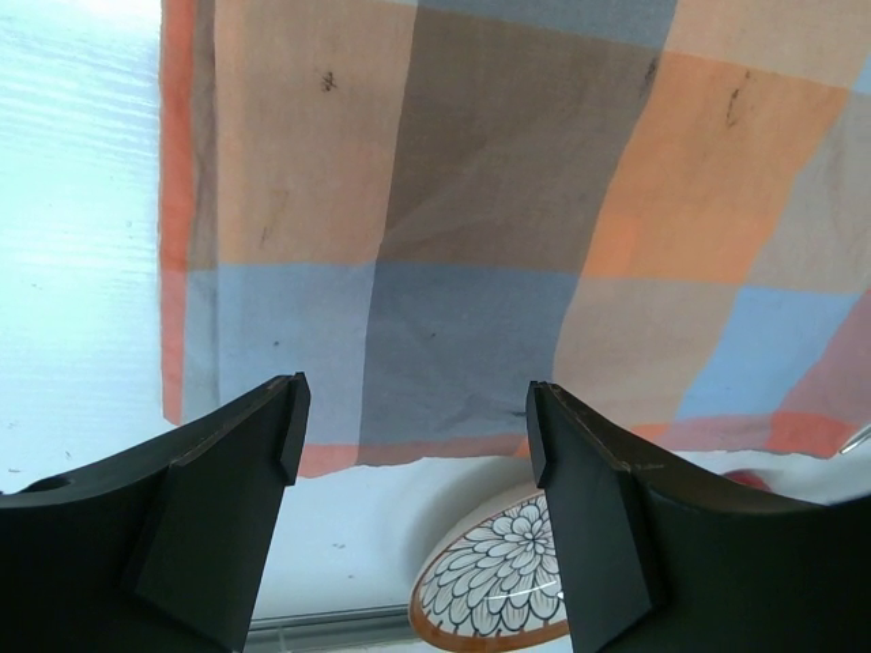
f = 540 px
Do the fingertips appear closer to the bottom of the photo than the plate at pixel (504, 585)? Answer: No.
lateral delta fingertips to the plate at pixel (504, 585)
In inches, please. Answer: The horizontal offset in the image from the tool tip to the plate at pixel (504, 585) is 2.4 inches right.
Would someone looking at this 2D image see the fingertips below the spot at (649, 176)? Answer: Yes.
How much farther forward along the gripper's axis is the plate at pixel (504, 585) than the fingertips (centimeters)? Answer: The fingertips would draw level with the plate at pixel (504, 585) after a forward move of 3.2 centimeters.
